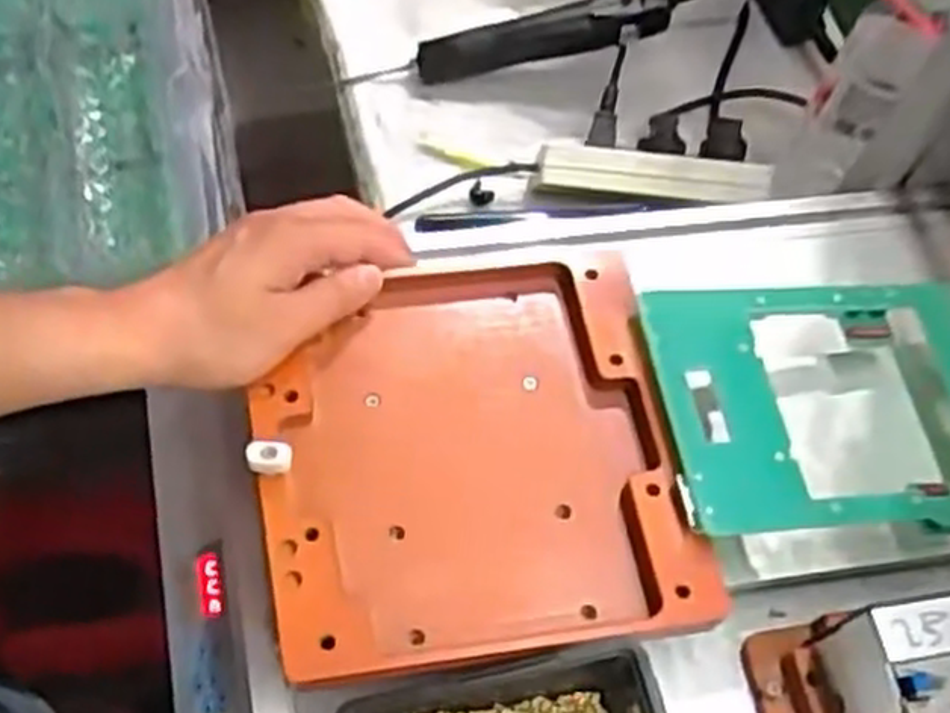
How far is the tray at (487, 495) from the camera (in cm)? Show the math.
Edge pixels: (257, 505), (670, 445)
Actual size ≈ 19.6 cm
Size in the image = √((670 − 257)² + (505 − 445)²) = 417 px
Focal length ≈ 1070 px
Distance from the camera = focal length × actual size ÷ size in the image = 1070 × 19.6 ÷ 417 = 50.3 cm
